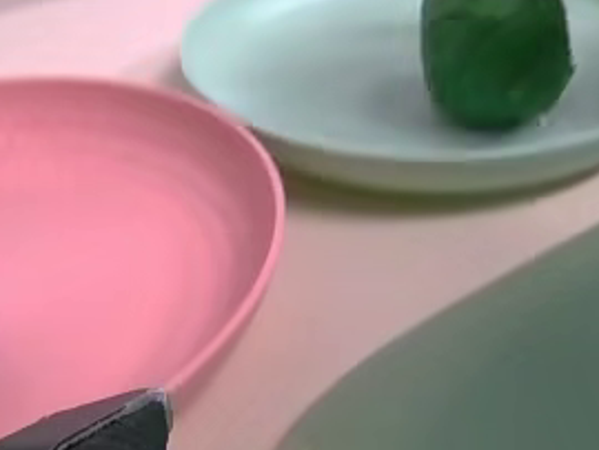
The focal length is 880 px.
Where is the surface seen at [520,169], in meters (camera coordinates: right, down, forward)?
(0.069, -0.017, 0.274)

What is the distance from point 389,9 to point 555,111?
0.11 m

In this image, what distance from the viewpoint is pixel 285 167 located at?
0.30 metres

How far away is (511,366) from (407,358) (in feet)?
0.09

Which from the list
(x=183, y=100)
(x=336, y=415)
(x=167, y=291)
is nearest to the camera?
(x=336, y=415)

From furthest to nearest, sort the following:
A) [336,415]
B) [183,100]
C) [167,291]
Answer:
[183,100] → [167,291] → [336,415]

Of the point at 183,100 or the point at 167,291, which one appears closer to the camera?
the point at 167,291

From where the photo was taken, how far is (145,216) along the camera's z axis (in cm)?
28.7

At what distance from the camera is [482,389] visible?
0.21m

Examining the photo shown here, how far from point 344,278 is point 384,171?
4.0cm

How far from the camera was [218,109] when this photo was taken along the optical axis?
32.6cm

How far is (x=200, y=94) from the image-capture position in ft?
1.08

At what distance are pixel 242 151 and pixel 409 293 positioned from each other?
77 mm

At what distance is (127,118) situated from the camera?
1.059 feet

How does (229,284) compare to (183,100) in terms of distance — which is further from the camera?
(183,100)

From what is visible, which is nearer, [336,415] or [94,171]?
[336,415]

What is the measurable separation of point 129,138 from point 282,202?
3.24 inches

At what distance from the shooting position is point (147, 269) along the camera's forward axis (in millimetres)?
265

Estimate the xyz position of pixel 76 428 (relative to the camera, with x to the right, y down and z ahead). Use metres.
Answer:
(-0.021, 0.019, 0.082)

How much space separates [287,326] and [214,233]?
4.6cm

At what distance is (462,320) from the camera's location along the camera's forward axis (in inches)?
9.23

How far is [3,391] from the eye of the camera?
0.749ft

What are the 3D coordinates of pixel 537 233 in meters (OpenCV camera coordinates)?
(0.073, 0.003, 0.265)
